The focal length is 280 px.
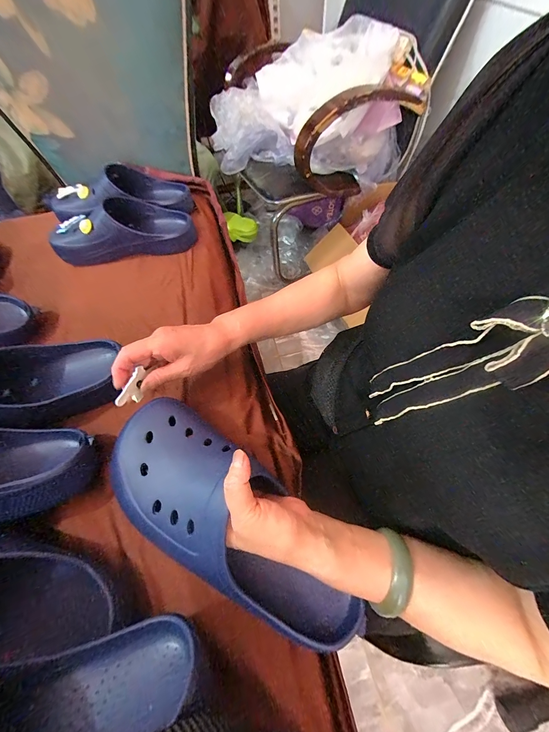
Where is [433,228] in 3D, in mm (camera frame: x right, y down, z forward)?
(136, -117, 242)

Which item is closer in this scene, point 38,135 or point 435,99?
point 38,135

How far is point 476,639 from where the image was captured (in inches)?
8.71

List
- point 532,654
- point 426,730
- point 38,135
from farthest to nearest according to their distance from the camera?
point 426,730
point 38,135
point 532,654

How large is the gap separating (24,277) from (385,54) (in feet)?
3.651

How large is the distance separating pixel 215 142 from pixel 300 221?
563 mm

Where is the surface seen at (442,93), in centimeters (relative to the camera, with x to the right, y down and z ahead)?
(52.6, -85.6, 88.5)

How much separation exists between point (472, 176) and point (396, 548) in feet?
1.036

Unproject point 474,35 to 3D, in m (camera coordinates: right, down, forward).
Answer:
(0.580, -0.958, 0.819)

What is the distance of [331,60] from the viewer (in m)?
0.878

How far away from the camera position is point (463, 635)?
0.222 meters

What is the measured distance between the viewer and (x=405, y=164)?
3.317ft

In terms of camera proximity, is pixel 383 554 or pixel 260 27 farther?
pixel 260 27

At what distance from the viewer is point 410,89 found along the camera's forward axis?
0.825 m

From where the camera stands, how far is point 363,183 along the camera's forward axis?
953 millimetres

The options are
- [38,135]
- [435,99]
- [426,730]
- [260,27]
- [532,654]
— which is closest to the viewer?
[532,654]

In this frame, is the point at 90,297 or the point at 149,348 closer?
the point at 149,348

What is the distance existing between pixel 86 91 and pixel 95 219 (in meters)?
0.235

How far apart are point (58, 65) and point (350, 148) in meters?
0.724

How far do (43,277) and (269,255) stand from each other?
1033 millimetres

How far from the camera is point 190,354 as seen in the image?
309 millimetres

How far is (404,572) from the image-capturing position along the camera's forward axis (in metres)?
0.242

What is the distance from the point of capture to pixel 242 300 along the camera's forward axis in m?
0.551
